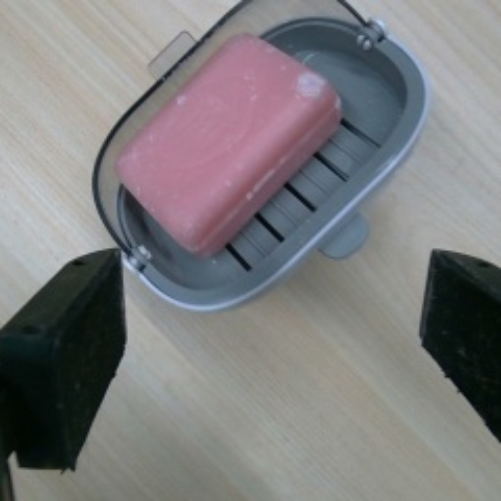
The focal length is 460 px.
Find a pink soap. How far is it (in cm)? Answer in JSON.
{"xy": [249, 120], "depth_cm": 15.9}
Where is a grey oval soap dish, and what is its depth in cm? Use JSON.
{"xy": [307, 222], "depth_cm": 17.2}
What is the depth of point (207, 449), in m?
0.224
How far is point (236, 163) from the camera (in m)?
0.159
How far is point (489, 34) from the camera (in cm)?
21.2
